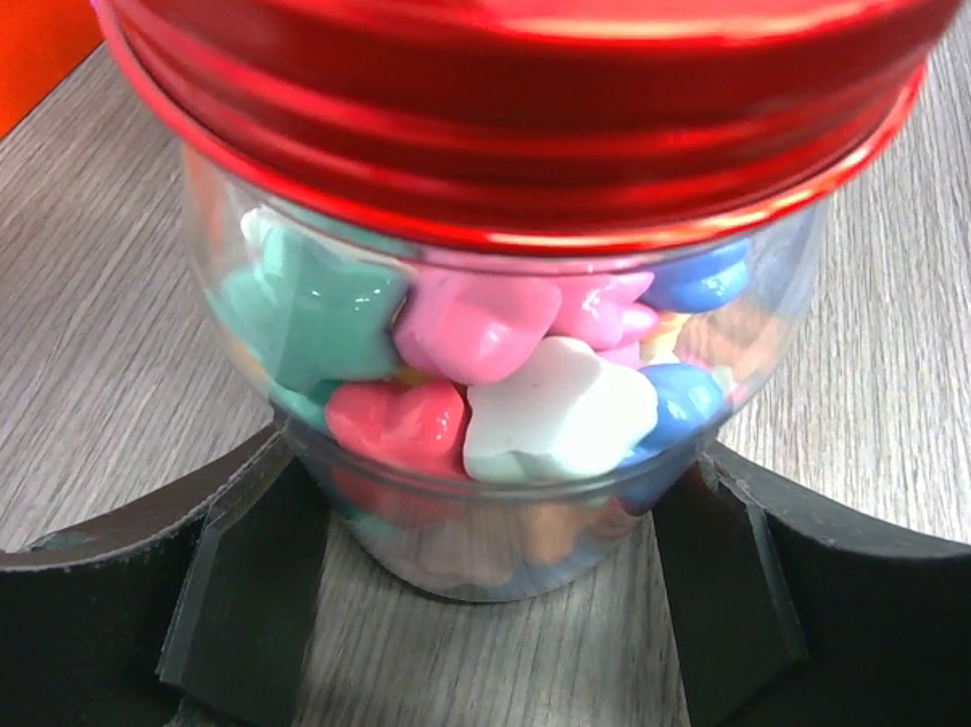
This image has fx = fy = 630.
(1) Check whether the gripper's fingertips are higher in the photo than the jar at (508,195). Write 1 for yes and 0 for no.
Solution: 0.
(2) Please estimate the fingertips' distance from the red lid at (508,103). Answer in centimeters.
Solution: The Euclidean distance from the gripper fingertips to the red lid at (508,103) is 11.0cm.
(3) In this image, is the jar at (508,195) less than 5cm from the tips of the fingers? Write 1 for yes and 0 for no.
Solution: 0
